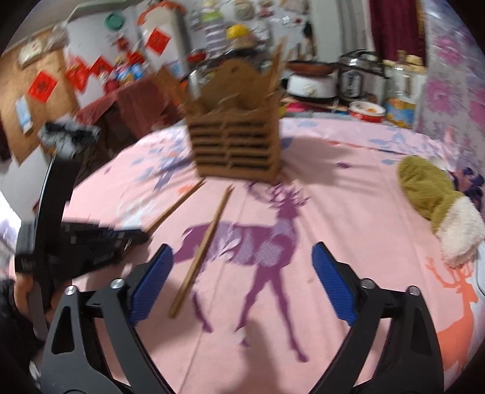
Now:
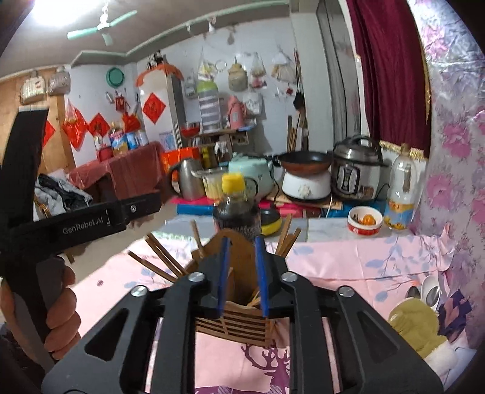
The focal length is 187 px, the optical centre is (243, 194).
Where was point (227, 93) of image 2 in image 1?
[233, 22]
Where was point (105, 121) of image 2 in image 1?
[108, 62]
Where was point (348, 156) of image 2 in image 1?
[351, 64]
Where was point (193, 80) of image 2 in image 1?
[197, 12]
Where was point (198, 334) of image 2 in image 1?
[200, 178]
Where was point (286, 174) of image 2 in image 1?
[292, 77]
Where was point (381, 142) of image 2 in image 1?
[385, 61]
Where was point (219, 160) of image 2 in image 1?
hidden
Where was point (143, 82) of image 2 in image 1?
[144, 21]
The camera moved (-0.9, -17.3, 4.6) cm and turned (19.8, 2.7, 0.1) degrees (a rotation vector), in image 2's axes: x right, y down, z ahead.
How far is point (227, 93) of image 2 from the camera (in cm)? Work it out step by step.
Match in image 1: (233, 22)
Lens distortion: too large to triangulate
Depth by eye ≈ 210.7 cm
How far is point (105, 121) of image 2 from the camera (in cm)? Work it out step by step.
Match in image 1: (108, 62)
Lens distortion: too large to triangulate
Depth by eye ≈ 199.2 cm
